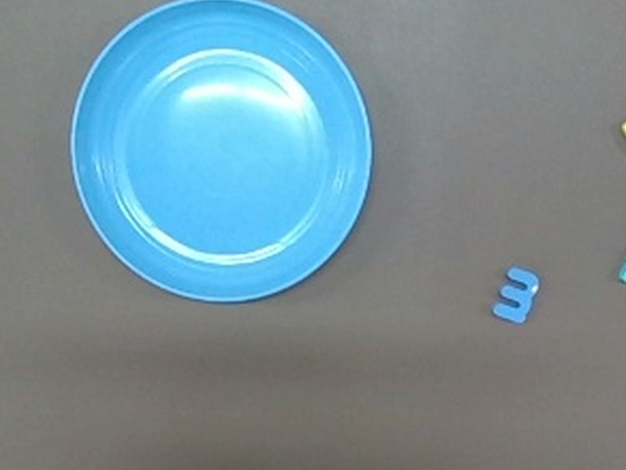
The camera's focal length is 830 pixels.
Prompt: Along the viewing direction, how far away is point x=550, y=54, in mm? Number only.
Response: 576

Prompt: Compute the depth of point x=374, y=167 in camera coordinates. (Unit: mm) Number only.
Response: 584

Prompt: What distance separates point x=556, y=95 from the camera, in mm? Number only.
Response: 579

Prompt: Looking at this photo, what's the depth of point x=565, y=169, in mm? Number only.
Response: 584

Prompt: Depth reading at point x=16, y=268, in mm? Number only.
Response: 590

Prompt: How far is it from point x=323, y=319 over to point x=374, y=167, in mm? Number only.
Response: 112

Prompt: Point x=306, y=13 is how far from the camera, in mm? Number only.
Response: 574

